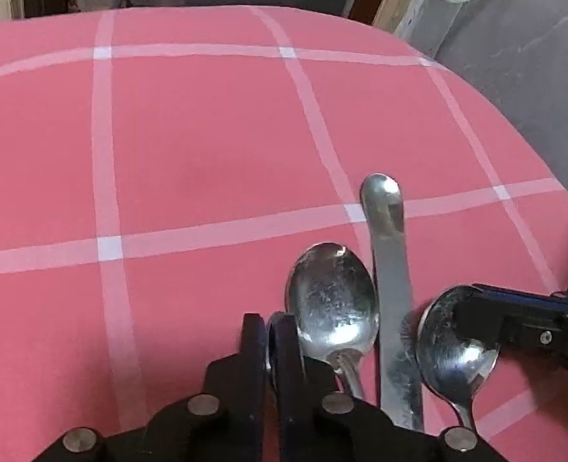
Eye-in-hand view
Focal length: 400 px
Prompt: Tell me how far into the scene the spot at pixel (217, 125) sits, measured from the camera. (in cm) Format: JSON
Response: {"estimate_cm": 17.4}

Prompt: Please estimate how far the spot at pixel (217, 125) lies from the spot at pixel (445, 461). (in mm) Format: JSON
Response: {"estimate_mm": 157}

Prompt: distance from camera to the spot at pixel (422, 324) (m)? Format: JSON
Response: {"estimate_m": 0.143}

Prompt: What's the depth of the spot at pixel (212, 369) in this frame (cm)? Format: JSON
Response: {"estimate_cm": 9.5}

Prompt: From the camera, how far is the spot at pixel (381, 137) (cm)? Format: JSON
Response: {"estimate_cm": 20.0}

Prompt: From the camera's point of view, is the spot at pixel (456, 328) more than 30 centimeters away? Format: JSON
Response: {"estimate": false}

